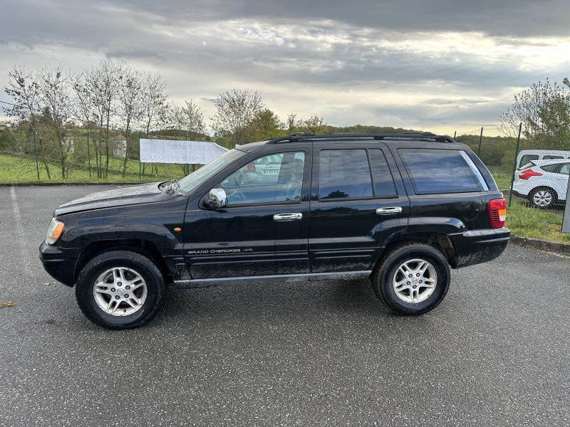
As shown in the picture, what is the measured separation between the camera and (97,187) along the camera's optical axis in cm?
1439

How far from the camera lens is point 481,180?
384 cm

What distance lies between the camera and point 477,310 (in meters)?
3.89

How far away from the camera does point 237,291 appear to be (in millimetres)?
4348

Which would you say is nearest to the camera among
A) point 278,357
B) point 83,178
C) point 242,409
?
point 242,409

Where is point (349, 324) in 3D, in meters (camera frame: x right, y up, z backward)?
(0.64, -1.10, -3.54)

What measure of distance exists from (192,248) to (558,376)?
318 centimetres

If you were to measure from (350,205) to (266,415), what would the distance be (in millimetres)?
1991

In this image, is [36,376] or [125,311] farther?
[125,311]

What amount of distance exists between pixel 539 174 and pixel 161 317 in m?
11.0

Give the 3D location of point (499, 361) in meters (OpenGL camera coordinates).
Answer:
(1.77, -1.23, -2.96)

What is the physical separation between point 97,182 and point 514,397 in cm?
1603

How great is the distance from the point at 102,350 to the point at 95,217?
116cm

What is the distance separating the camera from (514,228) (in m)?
7.39

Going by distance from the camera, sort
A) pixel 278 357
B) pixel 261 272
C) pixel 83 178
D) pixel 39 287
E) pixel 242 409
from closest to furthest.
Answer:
pixel 242 409 < pixel 278 357 < pixel 261 272 < pixel 39 287 < pixel 83 178

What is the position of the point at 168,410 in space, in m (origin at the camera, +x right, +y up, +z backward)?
(-0.77, -1.31, -2.38)

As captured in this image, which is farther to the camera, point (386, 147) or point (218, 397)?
point (386, 147)

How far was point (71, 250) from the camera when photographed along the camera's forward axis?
3.25 m

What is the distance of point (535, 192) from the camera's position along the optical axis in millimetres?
10398

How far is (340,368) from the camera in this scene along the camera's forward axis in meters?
2.84

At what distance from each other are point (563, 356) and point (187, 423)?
10.1 feet

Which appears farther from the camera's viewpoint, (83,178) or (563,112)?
(83,178)

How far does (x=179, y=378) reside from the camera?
270 cm
